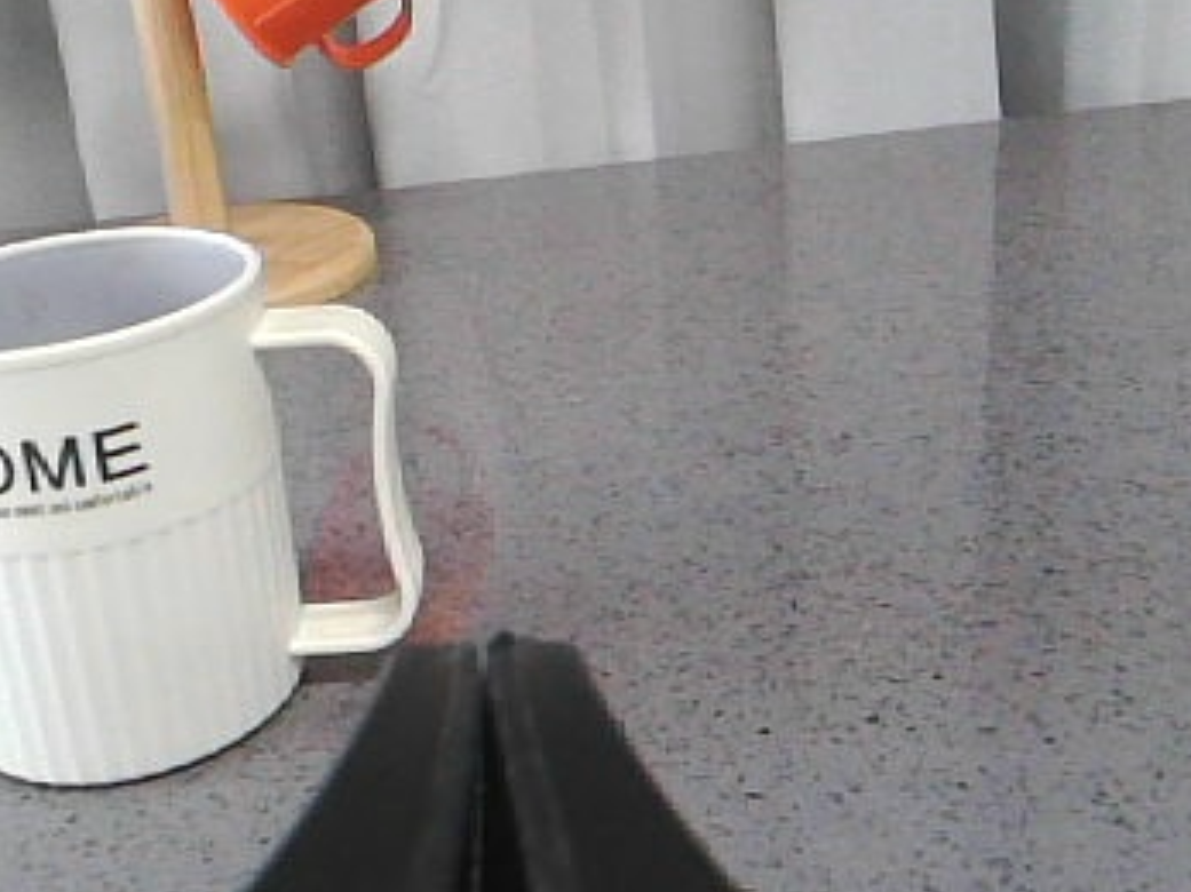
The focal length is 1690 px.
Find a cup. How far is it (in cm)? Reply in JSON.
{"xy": [70, 406], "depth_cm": 31.2}
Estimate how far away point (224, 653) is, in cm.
34.4
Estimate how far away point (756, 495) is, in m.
0.436
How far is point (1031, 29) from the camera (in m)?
0.739
